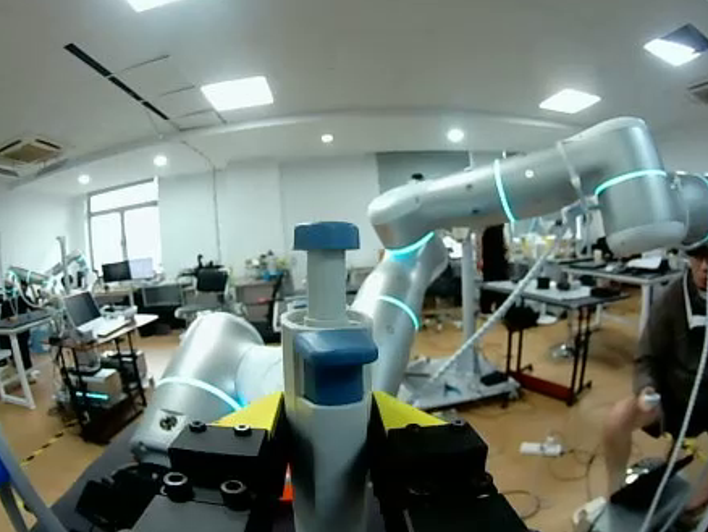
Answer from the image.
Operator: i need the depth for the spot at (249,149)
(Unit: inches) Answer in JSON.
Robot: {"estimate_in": 175.7}
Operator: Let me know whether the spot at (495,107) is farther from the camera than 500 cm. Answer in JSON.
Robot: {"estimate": false}
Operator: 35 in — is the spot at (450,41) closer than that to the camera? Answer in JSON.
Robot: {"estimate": false}
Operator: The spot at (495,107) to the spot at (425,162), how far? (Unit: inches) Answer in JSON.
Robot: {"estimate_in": 75.8}
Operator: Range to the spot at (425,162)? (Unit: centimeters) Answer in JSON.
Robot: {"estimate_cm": 553.9}
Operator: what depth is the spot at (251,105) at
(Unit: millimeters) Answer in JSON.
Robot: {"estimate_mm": 3207}
